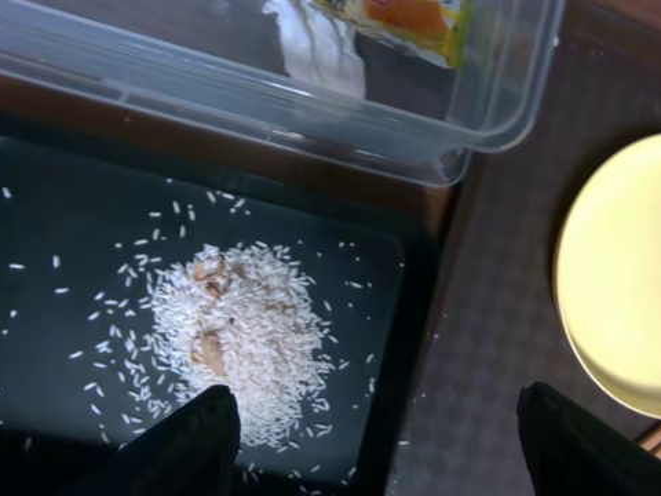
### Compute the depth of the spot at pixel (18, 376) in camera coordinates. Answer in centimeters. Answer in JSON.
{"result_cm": 26.5}

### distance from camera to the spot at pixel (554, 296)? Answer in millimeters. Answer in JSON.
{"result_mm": 276}

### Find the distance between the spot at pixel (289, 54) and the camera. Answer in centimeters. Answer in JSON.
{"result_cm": 24.2}

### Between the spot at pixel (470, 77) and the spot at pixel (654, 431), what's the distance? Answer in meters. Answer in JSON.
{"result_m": 0.271}

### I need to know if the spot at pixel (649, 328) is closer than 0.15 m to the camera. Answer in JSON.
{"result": false}

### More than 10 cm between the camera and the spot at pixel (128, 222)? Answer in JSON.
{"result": true}

